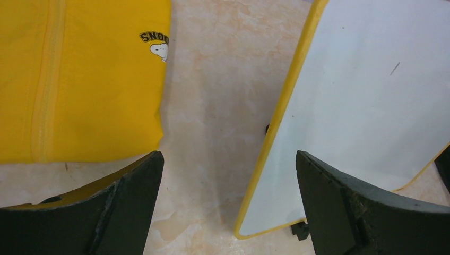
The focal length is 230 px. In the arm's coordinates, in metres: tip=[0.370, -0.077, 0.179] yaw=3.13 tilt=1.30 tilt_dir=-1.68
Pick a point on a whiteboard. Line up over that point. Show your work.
Whiteboard: pixel (364, 115)
Going straight down, the gripper lands at: (183, 191)
Offset right in the picture ≈ 0.135 m
Offset up in the picture ≈ 0.054 m
Picture right, in the arm's axes = (cos(yaw), sin(yaw)) = (cos(3.13), sin(3.13)) = (-1.000, 0.012)
Picture up, in the arm's axes = (-sin(yaw), cos(yaw)) = (-0.012, -1.000)
Move = offset right × picture right + offset up × picture up = 0.135 × (-1.000, 0.012) + 0.054 × (-0.012, -1.000) = (-0.136, -0.052) m
Goal = tip + move = (0.370, -0.077) + (-0.136, -0.052) = (0.234, -0.129) m
Length of the move = √((-0.136)² + (-0.052)²) = 0.146 m
Lined up before the move (within 0.02 m)? 0.146 ≥ 0.02, so no
